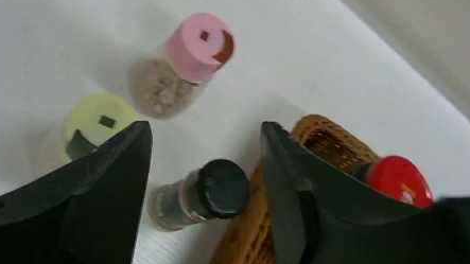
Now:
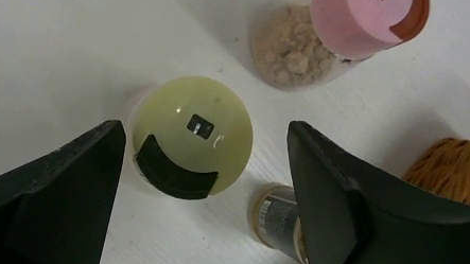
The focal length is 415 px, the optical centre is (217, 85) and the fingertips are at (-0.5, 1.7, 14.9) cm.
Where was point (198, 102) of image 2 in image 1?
[103, 107]
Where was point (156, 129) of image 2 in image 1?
[79, 126]
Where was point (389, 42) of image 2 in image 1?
[214, 65]
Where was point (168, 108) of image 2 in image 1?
[83, 113]
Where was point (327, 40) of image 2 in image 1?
[180, 73]
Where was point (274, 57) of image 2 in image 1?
[149, 96]
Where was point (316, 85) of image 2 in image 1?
[182, 110]
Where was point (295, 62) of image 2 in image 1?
[164, 96]
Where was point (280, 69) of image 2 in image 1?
[155, 103]
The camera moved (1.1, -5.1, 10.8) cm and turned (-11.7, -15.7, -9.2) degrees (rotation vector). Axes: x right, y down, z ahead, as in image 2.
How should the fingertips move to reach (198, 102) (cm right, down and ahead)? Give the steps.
Same point in image 1: (103, 107)
Lens distortion: small
Without the rotation = (103, 107) rotated by (11.7, 15.7, 9.2) degrees = (223, 13)
Shift in y = 13 − 102 = -89 px
Pixels from centre = 13 − 85 = -72 px
Depth = (focal length × move down − pixels from centre × move ahead) ÷ shift = (415 × (-5.1) − (-72) × 10.8) ÷ (-89) = (-2116.5 − (-777.6)) ÷ (-89) = -1338.9 ÷ (-89) = 15.0 cm
Right of the camera = (x − centre x) × depth ÷ focal length = (198 − 217) × 15.0 ÷ 415 = -0.7 cm
Down from the camera = (y − centre y) × depth ÷ focal length = (102 − 85) × 15.0 ÷ 415 = 0.6 cm
From the fingertips = (right, down, depth) − fingertips = (-0.7, 0.6, 15.0) − (-0.5, 1.7, 14.9) = (-0.2, -1.1, 0.1) cm
Would closing now pinch that exact spot? maybe
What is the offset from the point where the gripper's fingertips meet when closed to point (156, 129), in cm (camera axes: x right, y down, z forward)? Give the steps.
Same point in image 1: (79, 126)
Lens distortion: small
Without the rotation = (79, 126) rotated by (11.7, 15.7, 9.2) degrees = (199, 28)
Shift in y = 28 − 129 = -101 px
Pixels from centre = 28 − 85 = -57 px
Depth = (focal length × move down − pixels from centre × move ahead) ÷ shift = (415 × (-5.1) − (-57) × 10.8) ÷ (-101) = (-2116.5 − (-615.6)) ÷ (-101) = -1500.9 ÷ (-101) = 14.9 cm
Right of the camera = (x − centre x) × depth ÷ focal length = (156 − 217) × 14.9 ÷ 415 = -2.2 cm
Down from the camera = (y − centre y) × depth ÷ focal length = (129 − 85) × 14.9 ÷ 415 = 1.6 cm
From the fingertips = (right, down, depth) − fingertips = (-2.2, 1.6, 14.9) − (-0.5, 1.7, 14.9) = (-1.7, -0.1, 0.0) cm
Would closing now pinch that exact spot? yes
